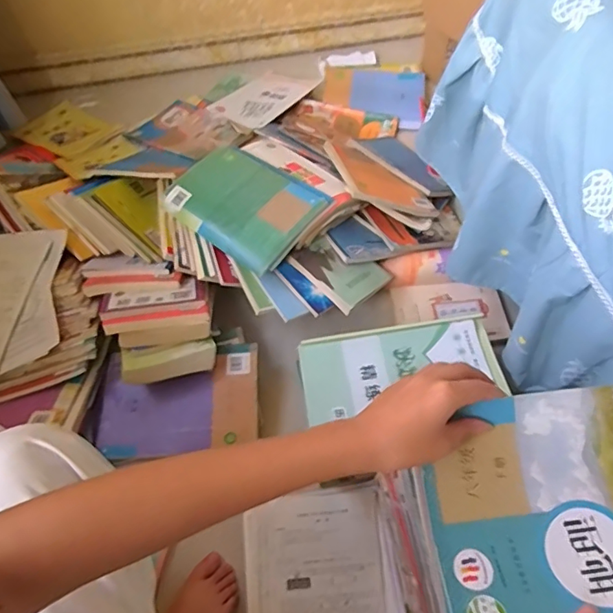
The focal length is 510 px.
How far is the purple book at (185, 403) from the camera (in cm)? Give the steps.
Edge pixels: (96, 413), (258, 400)
Actual size ≈ 27.4 cm
Size in the image = √((258 − 96)² + (413 − 400)²) = 163 px
Distance = focal length × actual size / size in the image = 510 × 27.4 / 163 = 85.7 cm
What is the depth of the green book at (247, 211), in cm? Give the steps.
Edge pixels: (191, 166), (298, 239)
Actual size ≈ 23.3 cm
Size in the image = √((298 − 191)² + (239 − 166)²) = 130 px
Distance = focal length × actual size / size in the image = 510 × 23.3 / 130 = 91.4 cm
